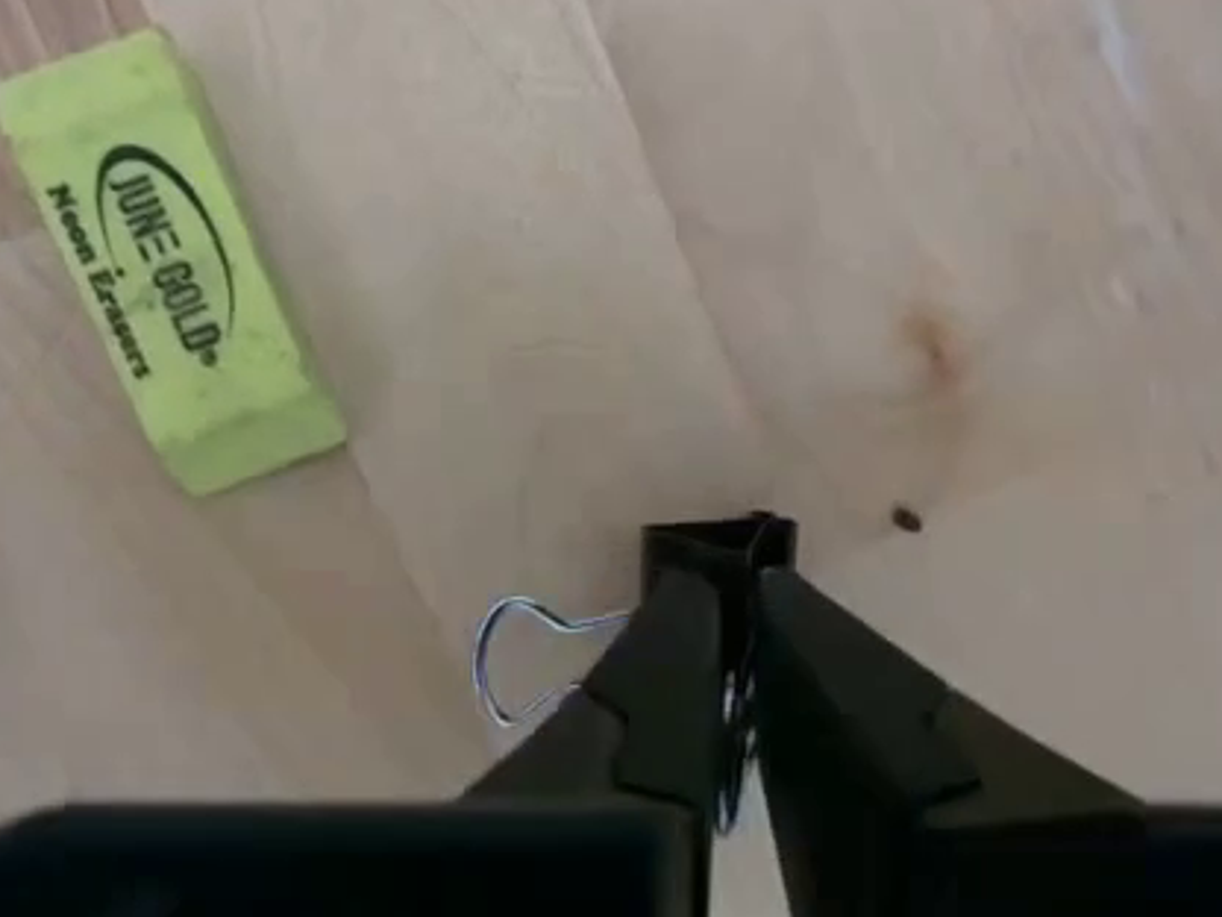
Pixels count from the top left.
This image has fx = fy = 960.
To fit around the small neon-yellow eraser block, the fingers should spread 0.8 in.
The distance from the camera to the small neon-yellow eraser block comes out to 4.1 in.
